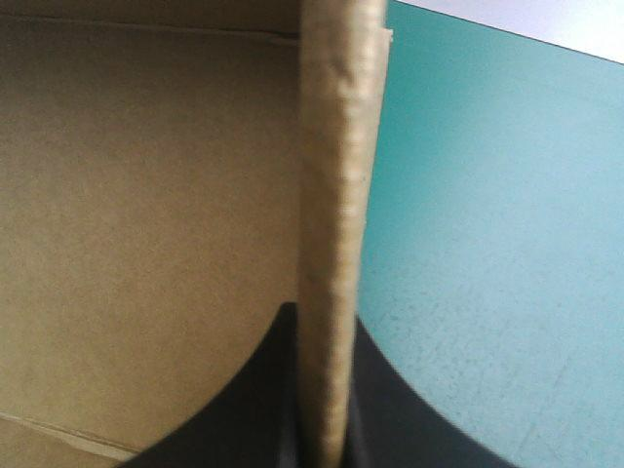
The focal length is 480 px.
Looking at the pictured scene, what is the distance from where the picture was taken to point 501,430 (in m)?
0.333

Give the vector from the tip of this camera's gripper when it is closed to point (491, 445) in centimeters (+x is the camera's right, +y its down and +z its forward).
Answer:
(12.1, 12.7, 20.8)

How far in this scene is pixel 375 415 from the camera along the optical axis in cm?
7.3

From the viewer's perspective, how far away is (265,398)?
77mm

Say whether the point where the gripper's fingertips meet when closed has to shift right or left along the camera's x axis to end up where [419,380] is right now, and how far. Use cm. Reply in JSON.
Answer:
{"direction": "right", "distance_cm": 7.7}

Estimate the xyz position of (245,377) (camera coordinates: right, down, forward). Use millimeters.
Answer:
(-11, 29, 84)

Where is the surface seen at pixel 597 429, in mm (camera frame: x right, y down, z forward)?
(192, 147, 326)

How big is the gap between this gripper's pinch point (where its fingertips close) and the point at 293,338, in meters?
0.026

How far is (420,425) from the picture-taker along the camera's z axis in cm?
7.0

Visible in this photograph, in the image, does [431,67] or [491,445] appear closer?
[491,445]

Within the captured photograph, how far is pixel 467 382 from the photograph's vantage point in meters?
0.348

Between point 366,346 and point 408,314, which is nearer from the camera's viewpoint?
point 366,346

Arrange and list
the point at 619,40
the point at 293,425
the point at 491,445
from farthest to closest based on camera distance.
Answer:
the point at 619,40
the point at 491,445
the point at 293,425

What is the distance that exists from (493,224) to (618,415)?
0.157 meters

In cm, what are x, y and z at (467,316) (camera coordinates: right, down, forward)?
(11.9, 8.0, 36.9)

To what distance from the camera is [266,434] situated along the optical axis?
0.218 feet

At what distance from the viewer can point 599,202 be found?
39.7 centimetres

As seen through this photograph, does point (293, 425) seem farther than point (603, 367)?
No

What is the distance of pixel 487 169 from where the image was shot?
0.423 m

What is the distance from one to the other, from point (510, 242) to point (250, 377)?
1.156 ft

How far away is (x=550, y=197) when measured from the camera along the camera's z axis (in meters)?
0.404

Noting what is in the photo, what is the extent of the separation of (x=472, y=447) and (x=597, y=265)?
1.206 feet

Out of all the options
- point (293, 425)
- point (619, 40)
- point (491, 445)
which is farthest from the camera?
point (619, 40)

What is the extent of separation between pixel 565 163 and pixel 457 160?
0.088m

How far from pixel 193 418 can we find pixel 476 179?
38.8cm

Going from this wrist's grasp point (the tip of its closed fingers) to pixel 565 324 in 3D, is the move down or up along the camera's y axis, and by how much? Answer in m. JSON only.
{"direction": "down", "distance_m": 0.051}

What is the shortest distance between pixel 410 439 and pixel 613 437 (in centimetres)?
34.0
